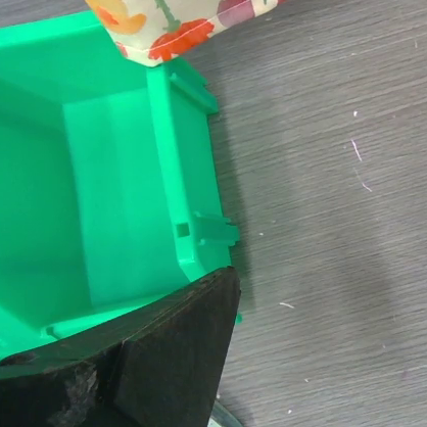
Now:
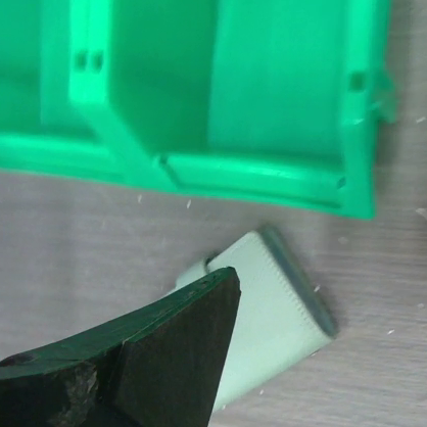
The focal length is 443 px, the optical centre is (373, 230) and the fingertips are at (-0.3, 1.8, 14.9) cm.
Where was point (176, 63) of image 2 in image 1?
[46, 249]
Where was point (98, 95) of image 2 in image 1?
out of view
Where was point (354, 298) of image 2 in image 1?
[251, 393]
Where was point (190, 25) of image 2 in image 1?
[53, 215]
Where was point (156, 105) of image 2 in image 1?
[35, 287]
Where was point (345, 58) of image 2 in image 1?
[170, 215]
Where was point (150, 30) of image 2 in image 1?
[17, 231]
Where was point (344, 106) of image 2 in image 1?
[178, 250]
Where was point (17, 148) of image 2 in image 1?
out of view
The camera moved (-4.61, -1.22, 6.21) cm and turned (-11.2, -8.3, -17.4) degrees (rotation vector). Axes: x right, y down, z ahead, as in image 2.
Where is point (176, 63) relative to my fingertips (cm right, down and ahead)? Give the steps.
Same point in image 1: (46, 249)
Lens distortion: small, but the parallax is too slight for a reliable depth
Depth ~ 22.2 cm
Right of the camera = (x - centre x) * depth / focal length = (176 - 373) * 22.2 / 443 = -9.9 cm
Down from the camera = (y - centre y) * depth / focal length = (63 - 230) * 22.2 / 443 = -8.4 cm
Offset = (right, down, depth) - fingertips = (-9.9, -8.4, 22.2) - (-0.3, 1.8, 14.9) = (-9.6, -10.2, 7.3) cm
If I closed now, would that point be between the fingertips? no
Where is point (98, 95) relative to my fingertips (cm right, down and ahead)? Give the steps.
Same point in image 1: out of view, so can't triangulate
Depth ~ 18.2 cm
Right of the camera = (x - centre x) * depth / focal length = (98 - 373) * 18.2 / 443 = -11.3 cm
Down from the camera = (y - centre y) * depth / focal length = (95 - 230) * 18.2 / 443 = -5.5 cm
Offset = (right, down, depth) - fingertips = (-11.3, -5.5, 18.2) - (-0.3, 1.8, 14.9) = (-11.0, -7.3, 3.3) cm
If I closed now, would that point be between the fingertips? no
